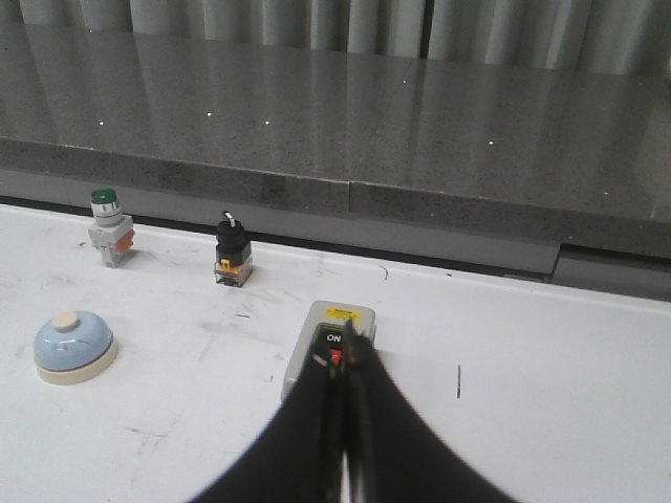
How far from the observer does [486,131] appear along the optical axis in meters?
0.685

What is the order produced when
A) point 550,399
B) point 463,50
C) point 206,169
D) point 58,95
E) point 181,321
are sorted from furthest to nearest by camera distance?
point 463,50, point 58,95, point 206,169, point 181,321, point 550,399

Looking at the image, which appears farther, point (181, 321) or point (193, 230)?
point (193, 230)

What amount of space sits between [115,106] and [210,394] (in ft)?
1.567

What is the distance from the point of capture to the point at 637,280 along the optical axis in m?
0.544

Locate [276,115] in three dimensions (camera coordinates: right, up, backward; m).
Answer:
(-0.077, 0.171, -0.714)

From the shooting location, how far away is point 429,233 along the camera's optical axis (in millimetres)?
568

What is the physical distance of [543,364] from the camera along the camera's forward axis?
45.7 cm

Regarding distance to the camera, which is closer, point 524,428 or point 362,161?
point 524,428

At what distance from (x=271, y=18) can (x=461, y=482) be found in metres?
1.165

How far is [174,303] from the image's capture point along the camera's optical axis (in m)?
0.512

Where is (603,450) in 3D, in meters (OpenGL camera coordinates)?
(0.200, -0.156, -0.385)

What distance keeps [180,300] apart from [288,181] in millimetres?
165

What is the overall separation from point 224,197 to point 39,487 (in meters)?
0.329

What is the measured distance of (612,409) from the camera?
418 millimetres

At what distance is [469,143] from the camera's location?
0.649 metres

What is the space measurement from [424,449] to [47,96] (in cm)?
82.1

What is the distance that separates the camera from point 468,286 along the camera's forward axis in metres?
0.549

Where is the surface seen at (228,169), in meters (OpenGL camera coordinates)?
(-0.114, 0.077, -0.565)

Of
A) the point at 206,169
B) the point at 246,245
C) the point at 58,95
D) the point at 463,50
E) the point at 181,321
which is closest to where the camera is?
the point at 181,321

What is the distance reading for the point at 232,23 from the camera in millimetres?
1148

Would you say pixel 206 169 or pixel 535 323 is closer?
pixel 535 323

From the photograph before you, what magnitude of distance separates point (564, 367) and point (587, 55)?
32.15 inches
